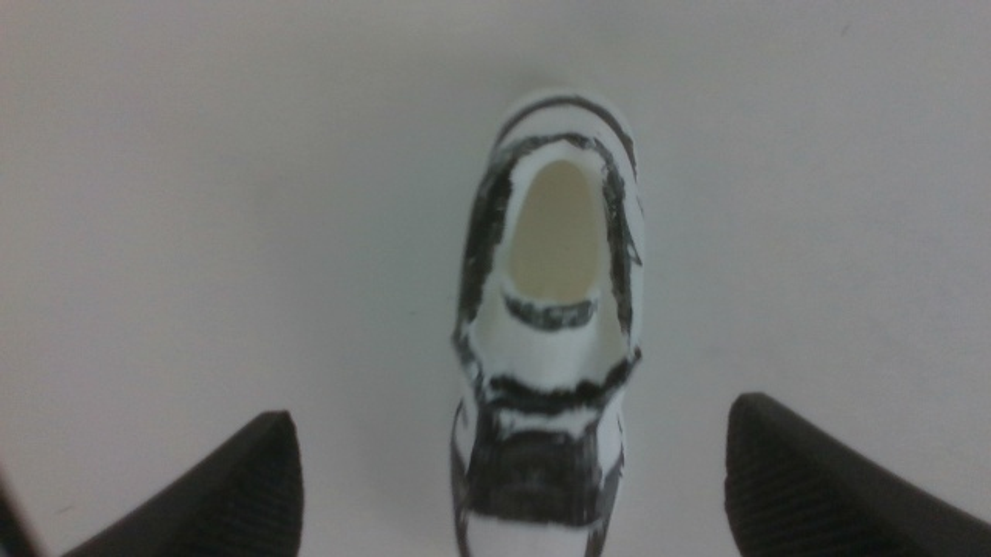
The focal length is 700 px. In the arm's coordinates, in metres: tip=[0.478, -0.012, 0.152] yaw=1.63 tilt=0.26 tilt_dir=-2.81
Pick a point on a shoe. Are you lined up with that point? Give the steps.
Shoe: pixel (545, 333)
Where the gripper would land: (529, 371)
Error right in the picture ≈ 0.005 m
Error up in the picture ≈ 0.010 m
Picture right, in the arm's axes = (cos(yaw), sin(yaw)) = (cos(1.63), sin(1.63)) = (-0.059, 0.998)
Picture up, in the arm's axes = (-sin(yaw), cos(yaw)) = (-0.998, -0.059)
Move = error right × picture right + error up × picture up = 0.005 × (-0.059, 0.998) + 0.010 × (-0.998, -0.059) = (-0.010, 0.004) m
Target = tip + move = (0.478, -0.012) + (-0.010, 0.004) = (0.468, -0.008) m
Distance to move = √((-0.010)² + 0.004²) = 0.011 m
Lined up (within 0.02 m)? 0.011 < 0.02, so yes
